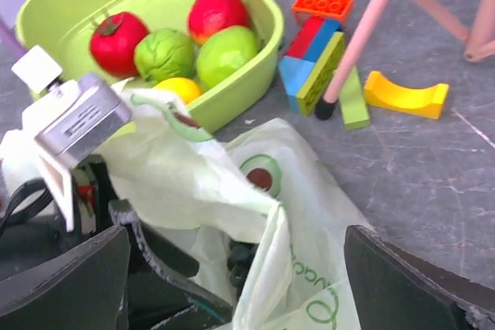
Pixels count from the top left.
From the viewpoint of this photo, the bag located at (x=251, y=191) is 240 millimetres away.
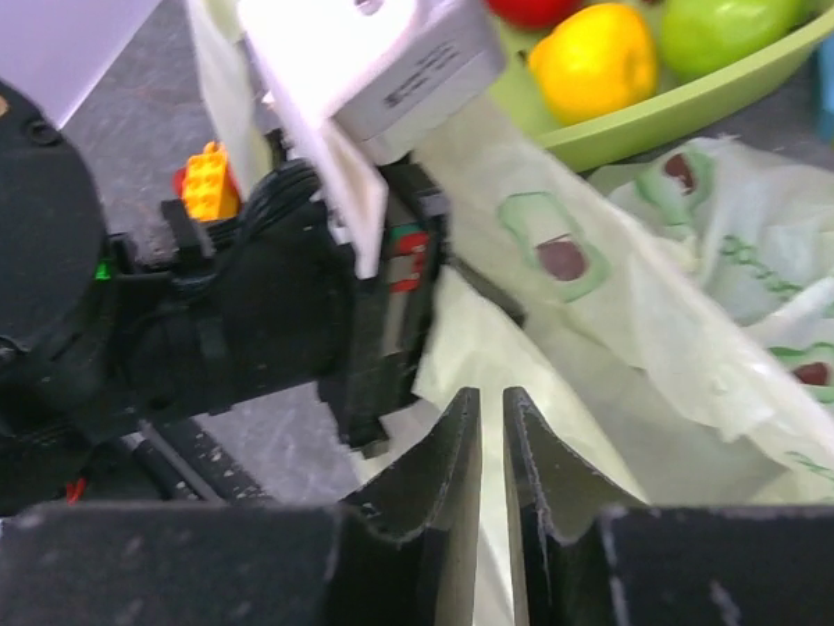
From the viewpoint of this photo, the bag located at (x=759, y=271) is 251 millimetres away.
